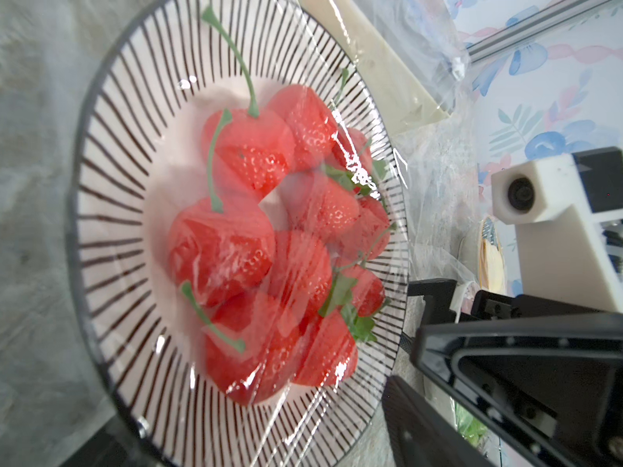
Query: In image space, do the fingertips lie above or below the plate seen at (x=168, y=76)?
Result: The fingertips appear below the plate seen at (x=168, y=76) in the 2D image.
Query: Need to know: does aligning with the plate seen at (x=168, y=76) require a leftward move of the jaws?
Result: yes
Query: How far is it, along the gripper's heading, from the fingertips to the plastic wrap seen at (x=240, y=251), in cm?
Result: Approx. 2.3 cm.
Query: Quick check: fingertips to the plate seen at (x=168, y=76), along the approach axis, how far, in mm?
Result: Roughly 66 mm.
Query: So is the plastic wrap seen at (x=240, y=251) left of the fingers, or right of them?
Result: Left, judging by the image.
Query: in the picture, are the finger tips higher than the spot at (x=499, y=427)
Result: Yes.
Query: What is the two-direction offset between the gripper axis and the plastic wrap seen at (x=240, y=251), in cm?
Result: It's 1.4 cm to the left and 3.9 cm up in the gripper's frame.
